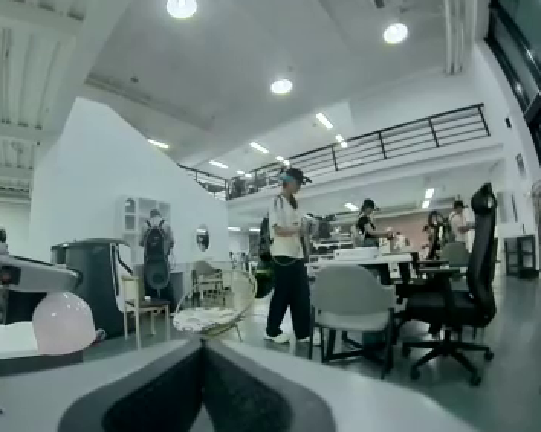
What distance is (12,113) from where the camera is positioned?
4.946 ft

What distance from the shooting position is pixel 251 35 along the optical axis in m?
4.503

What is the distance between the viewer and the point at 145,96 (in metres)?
5.615

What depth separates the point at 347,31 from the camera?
458.9 centimetres

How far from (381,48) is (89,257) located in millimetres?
7074

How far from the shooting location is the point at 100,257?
1.832m

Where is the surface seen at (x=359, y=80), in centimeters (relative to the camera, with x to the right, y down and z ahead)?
(249.4, -353.6, 574.5)

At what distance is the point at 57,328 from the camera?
0.556 ft

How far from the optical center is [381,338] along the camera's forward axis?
70.07 inches

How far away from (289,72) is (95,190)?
554.0cm

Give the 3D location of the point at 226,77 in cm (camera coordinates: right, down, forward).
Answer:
(-99.9, -373.4, 560.8)

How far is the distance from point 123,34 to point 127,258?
4863 mm

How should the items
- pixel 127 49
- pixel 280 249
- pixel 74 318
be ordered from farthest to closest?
pixel 127 49, pixel 280 249, pixel 74 318

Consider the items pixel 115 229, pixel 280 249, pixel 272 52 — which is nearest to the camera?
pixel 280 249

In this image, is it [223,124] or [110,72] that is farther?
[223,124]

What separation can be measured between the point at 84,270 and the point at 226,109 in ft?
21.126

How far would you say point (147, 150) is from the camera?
145.01 inches

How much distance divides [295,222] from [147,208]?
2625mm

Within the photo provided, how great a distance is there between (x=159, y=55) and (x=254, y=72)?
2.439m

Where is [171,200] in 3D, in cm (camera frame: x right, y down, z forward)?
(-179.9, -29.7, 397.6)

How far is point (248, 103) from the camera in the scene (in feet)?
21.801

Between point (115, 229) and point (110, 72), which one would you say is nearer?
point (115, 229)

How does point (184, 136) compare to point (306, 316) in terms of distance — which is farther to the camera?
point (184, 136)
